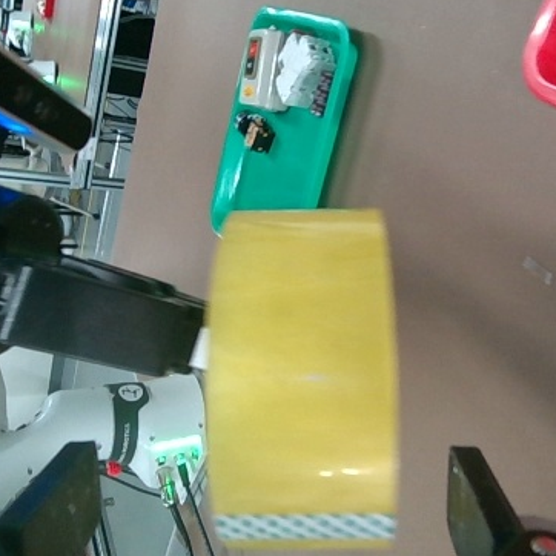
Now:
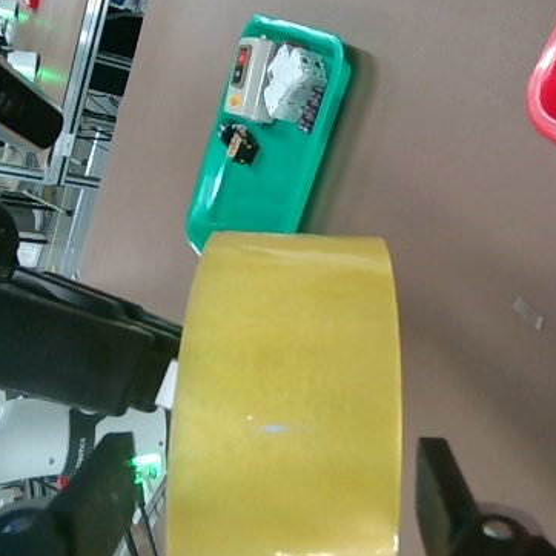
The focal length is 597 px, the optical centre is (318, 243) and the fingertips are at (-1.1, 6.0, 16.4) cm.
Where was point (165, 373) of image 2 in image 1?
[196, 339]
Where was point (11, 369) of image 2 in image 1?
[68, 338]
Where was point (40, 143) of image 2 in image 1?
[75, 145]
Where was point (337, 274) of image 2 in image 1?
[338, 240]
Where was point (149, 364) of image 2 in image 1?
[183, 331]
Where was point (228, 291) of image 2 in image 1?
[246, 260]
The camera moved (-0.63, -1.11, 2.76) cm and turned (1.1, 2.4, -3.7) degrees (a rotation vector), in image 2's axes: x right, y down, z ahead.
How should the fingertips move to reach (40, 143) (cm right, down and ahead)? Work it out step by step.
Match in image 1: (75, 145)
Lens distortion: small
Without the rotation = (75, 145) rotated by (-1.1, -2.4, 3.7) degrees = (53, 139)
Parallax in x = 53 - 40 = 13 px
Pixels from centre = 53 - 318 = -265 px
Depth = (focal length · move right - pixels from centre · move ahead) / parallax = (597 · (-0.63) - (-265) · 2.76) / 13 = (-376.11 - (-731.4)) / 13 = 355.29 / 13 = 27.3 cm
Right of the camera = (x - centre x) · depth / focal length = (40 - 318) · 27.3 / 597 = -12.7 cm
Down from the camera = (y - centre y) · depth / focal length = (143 - 243) · 27.3 / 597 = -4.6 cm
From the fingertips = (right, down, depth) - fingertips = (-12.7, -4.6, 27.3) - (-1.1, 6.0, 16.4) = (-11.6, -10.6, 10.9) cm
Between the fingers? no
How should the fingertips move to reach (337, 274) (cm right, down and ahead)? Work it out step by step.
Match in image 1: (338, 240)
Lens distortion: small
Without the rotation = (338, 240) rotated by (-1.1, -2.4, 3.7) degrees = (313, 252)
Parallax in x = 313 - 337 = -24 px
Pixels from centre = 313 - 318 = -5 px
Depth = (focal length · move right - pixels from centre · move ahead) / parallax = (597 · (-0.63) - (-5) · 2.76) / (-24) = (-376.11 - (-13.8)) / (-24) = -362.31 / (-24) = 15.1 cm
Right of the camera = (x - centre x) · depth / focal length = (337 - 318) · 15.1 / 597 = 0.5 cm
Down from the camera = (y - centre y) · depth / focal length = (274 - 243) · 15.1 / 597 = 0.8 cm
From the fingertips = (right, down, depth) - fingertips = (0.5, 0.8, 15.1) - (-1.1, 6.0, 16.4) = (1.6, -5.2, -1.3) cm
Between the fingers? no
